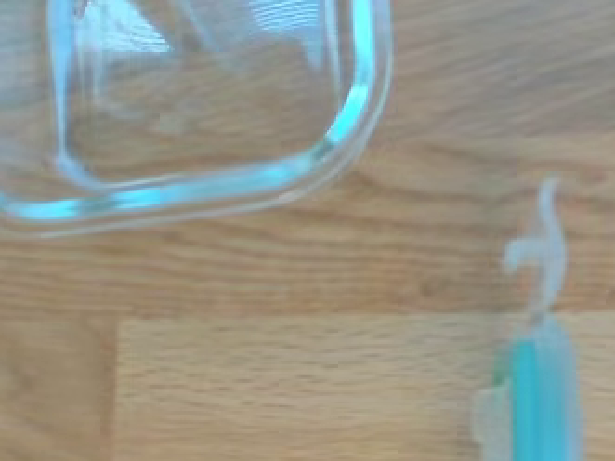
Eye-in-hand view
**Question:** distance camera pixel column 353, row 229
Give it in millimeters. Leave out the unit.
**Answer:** 329

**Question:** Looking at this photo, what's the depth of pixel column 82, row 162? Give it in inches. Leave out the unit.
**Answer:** 13.9

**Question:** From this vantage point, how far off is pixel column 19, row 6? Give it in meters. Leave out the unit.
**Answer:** 0.367

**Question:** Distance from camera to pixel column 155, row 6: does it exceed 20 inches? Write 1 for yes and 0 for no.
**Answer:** 0

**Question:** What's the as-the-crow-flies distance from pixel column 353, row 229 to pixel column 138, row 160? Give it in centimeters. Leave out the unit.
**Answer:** 7.3

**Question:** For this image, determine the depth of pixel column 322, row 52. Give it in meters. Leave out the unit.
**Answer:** 0.340

